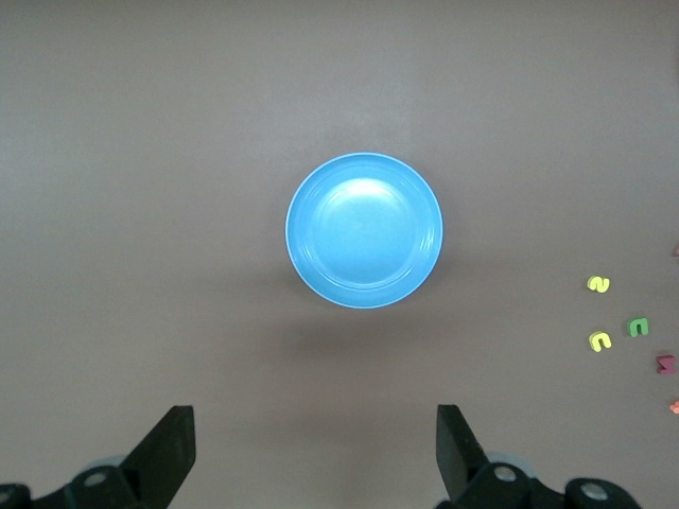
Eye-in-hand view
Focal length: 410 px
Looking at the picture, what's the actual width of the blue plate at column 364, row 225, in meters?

0.197 meters

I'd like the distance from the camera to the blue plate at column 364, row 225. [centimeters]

53.4 centimeters

